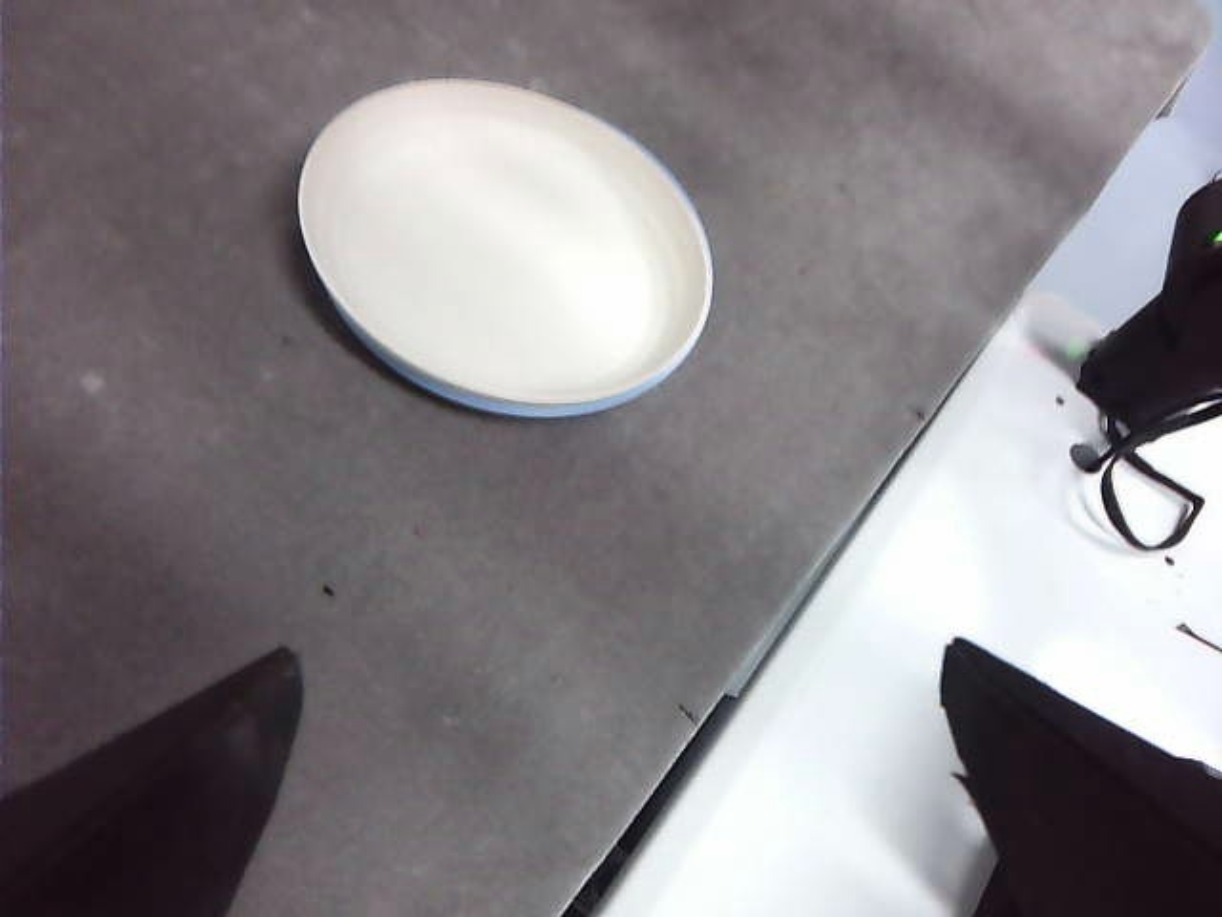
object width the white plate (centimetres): 20.4
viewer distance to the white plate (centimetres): 45.2
